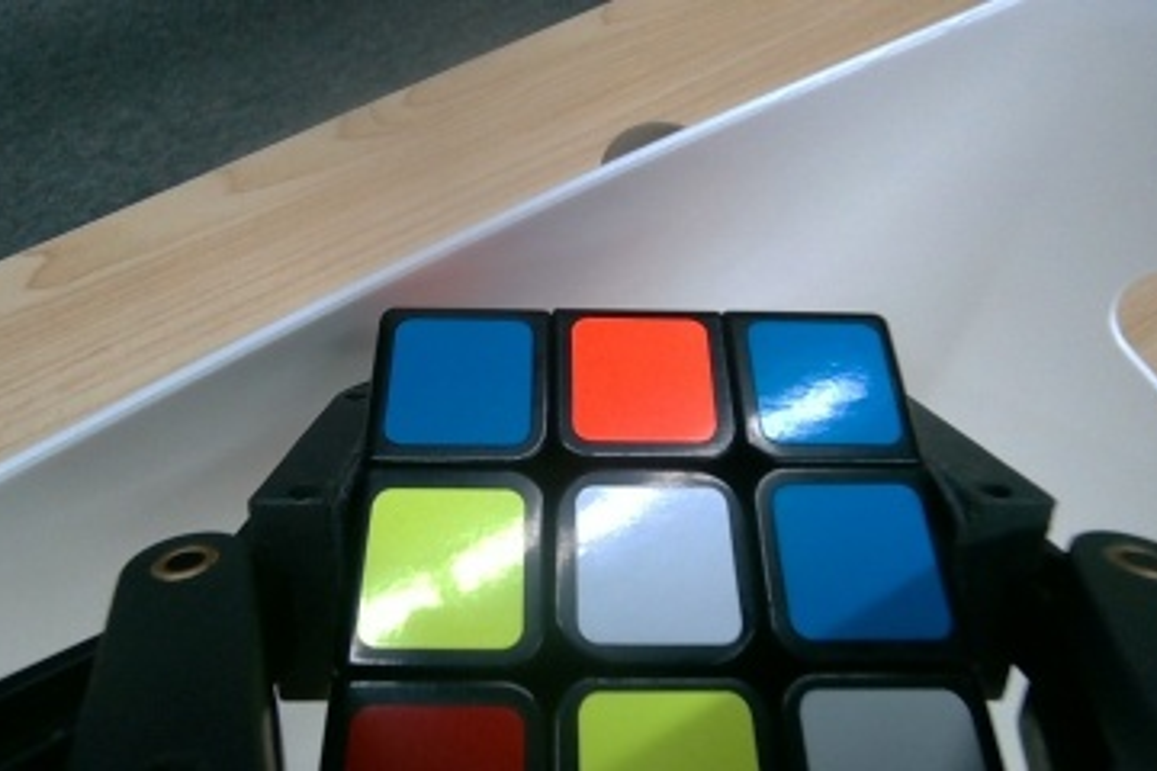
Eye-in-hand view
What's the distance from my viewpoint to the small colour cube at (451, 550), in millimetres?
about 70 millimetres
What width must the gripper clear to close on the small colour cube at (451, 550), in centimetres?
about 1.7 centimetres
